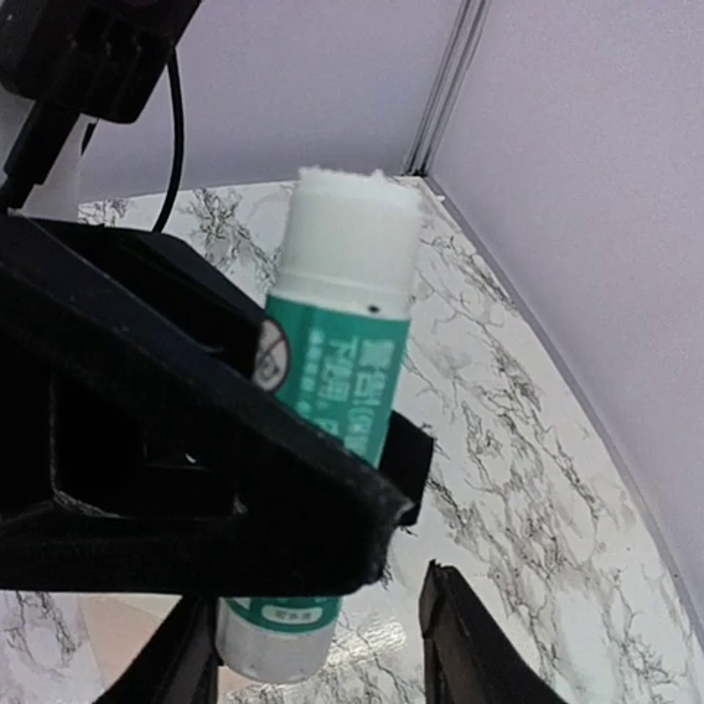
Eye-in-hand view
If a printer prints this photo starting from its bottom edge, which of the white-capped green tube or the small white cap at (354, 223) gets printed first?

The white-capped green tube.

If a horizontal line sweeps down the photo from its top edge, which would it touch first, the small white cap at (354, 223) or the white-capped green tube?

The small white cap.

